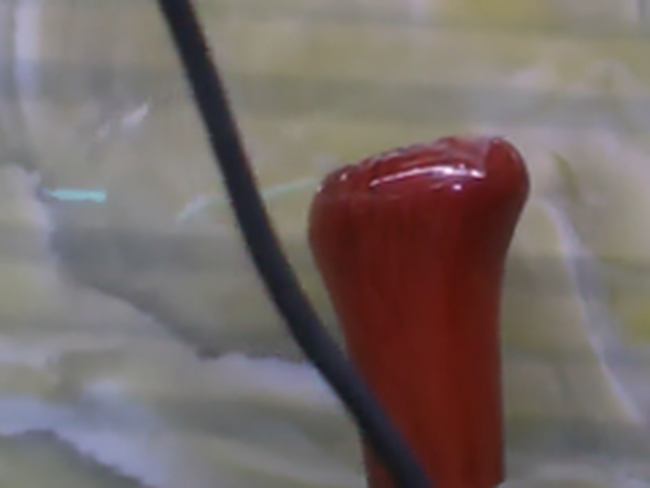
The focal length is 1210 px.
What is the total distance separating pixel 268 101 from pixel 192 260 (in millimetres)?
44

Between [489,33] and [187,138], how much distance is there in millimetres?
79

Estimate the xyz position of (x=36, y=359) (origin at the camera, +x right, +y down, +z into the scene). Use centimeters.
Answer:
(-7.1, 2.9, 31.5)

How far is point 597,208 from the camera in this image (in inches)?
11.63

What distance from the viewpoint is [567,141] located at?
0.295 meters

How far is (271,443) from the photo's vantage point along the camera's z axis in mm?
309

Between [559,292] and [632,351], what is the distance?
0.023 metres

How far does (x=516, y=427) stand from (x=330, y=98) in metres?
0.094

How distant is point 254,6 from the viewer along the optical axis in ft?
0.990

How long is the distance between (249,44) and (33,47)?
0.173ft

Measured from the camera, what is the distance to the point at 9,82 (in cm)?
31.0

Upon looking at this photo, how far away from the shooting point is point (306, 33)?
301 millimetres

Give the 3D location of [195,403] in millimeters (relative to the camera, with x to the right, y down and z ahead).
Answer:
(-32, 40, 311)

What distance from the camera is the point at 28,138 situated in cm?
31.1

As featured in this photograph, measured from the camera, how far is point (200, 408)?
0.311m

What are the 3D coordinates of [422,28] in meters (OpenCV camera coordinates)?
(0.024, -0.053, 0.297)

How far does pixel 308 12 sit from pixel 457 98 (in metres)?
0.042

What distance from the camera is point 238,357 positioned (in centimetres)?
30.9
